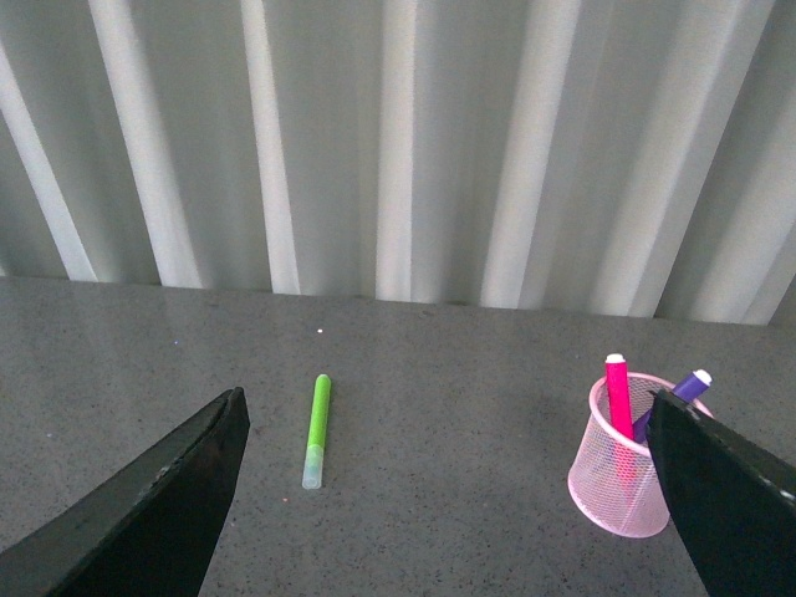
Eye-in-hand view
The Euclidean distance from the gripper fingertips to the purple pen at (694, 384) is three hundred four millimetres.
